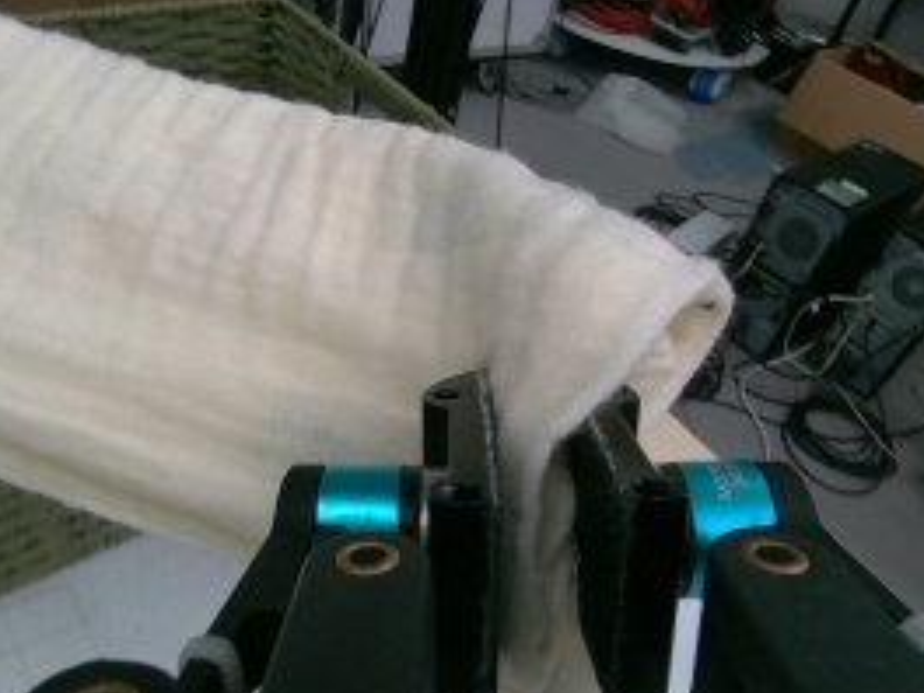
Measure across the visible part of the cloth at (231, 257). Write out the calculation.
Actual span ~ 9.9 cm
Edges: (97, 511), (311, 106)
Span in the image = sqrt((311 - 97)**2 + (511 - 106)**2) = 458 px
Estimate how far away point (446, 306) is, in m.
0.14
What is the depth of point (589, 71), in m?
2.57
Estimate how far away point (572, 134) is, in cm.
222.5
